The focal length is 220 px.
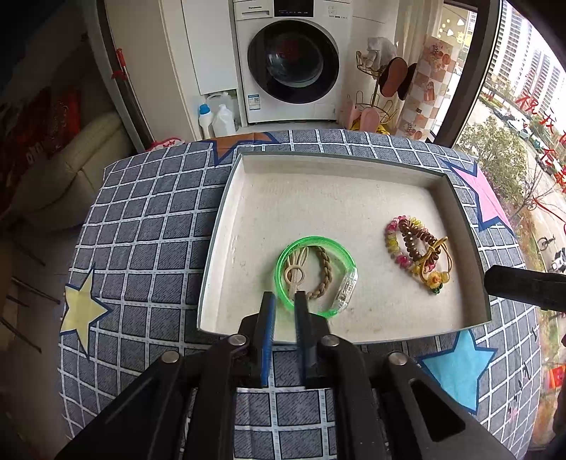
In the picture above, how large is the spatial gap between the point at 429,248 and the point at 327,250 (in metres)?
0.107

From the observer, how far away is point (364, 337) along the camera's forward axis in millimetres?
176

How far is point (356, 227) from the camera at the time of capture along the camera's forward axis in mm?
231

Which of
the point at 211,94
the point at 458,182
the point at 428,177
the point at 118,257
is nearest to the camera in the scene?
the point at 118,257

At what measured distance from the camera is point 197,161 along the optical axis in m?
0.298

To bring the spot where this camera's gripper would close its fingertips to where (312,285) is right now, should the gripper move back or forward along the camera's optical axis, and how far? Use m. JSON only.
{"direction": "forward", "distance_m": 0.070}

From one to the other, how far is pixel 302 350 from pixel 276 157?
0.762 ft

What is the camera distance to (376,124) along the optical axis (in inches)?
39.98

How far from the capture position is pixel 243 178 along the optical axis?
0.272m

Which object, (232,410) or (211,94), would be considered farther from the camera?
(211,94)

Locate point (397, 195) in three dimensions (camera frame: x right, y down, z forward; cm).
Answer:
(14.8, -6.1, 25.7)

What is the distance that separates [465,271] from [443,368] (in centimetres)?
11.8

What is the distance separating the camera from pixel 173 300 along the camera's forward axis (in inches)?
7.74

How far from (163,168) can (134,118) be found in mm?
866

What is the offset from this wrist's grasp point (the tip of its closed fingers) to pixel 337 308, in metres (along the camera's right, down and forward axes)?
(0.045, 0.023, 0.049)

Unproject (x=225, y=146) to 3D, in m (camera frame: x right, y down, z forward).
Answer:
(-0.094, -0.148, 0.307)

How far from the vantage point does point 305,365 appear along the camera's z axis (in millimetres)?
67

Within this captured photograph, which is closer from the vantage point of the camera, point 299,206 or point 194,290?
point 194,290

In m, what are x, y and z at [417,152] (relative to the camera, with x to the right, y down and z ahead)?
(0.232, -0.156, 0.308)

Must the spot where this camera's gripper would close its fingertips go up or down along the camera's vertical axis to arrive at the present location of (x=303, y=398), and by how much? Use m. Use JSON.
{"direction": "down", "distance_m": 0.101}

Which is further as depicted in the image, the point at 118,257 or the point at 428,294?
the point at 118,257

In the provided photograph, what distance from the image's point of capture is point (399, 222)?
0.225 metres

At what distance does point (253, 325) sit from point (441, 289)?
214mm

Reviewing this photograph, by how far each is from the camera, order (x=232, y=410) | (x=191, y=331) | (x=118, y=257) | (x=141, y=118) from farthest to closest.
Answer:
(x=141, y=118), (x=118, y=257), (x=191, y=331), (x=232, y=410)

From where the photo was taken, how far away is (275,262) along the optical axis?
0.705ft

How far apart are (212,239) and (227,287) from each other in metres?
0.049

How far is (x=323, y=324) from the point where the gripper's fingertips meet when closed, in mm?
43
